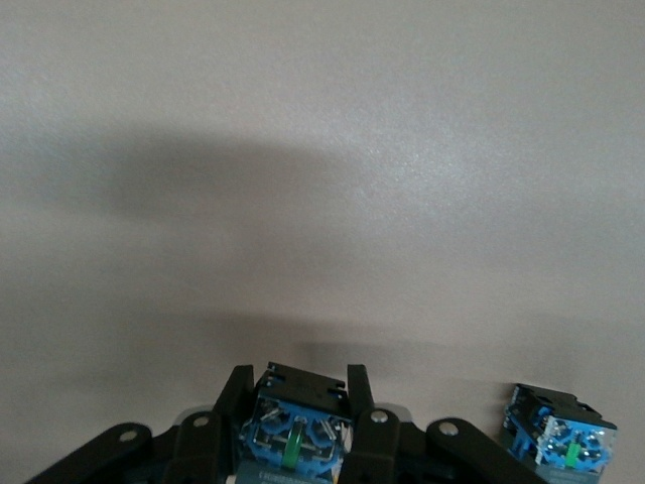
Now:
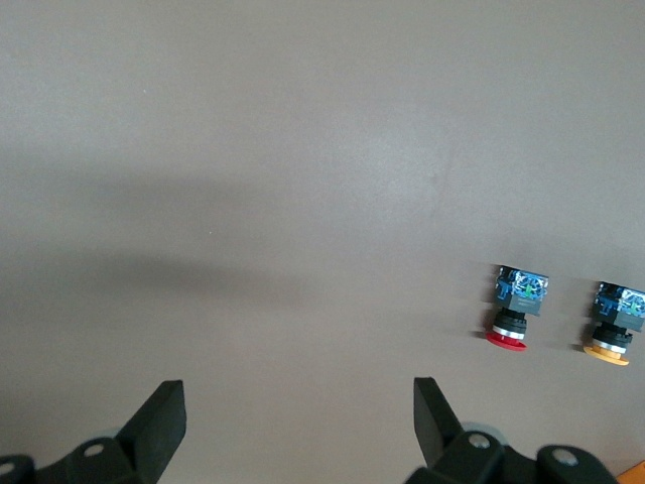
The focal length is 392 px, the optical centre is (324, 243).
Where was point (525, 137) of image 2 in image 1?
[296, 88]
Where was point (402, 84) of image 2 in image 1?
out of view
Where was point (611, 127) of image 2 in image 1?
[506, 56]
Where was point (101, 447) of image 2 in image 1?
on the gripper
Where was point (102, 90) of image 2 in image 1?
out of view
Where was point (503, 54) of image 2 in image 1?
out of view
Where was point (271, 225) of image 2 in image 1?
out of view
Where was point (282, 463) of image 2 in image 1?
out of view
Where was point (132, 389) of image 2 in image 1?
out of view
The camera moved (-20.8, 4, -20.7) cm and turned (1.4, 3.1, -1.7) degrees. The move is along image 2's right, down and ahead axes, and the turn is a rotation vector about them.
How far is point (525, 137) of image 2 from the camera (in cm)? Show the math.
Match in image 1: (296, 88)
Lens distortion: small
Corrected for the turn = (296, 88) rotated by (-1.4, -3.1, 1.7) degrees = (279, 97)
Shift in x = 279 - 525 = -246 px
Pixels from centre = 279 - 324 = -45 px
Depth = (focal length × move right - pixels from centre × move ahead) / shift = (392 × (-20.8) - (-45) × (-20.7)) / (-246) = (-8153.6 - 931.5) / (-246) = -9085.1 / (-246) = 36.9 cm
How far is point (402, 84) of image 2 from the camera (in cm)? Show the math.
Match in image 1: out of view, so can't triangulate
Depth ≈ 34.4 cm
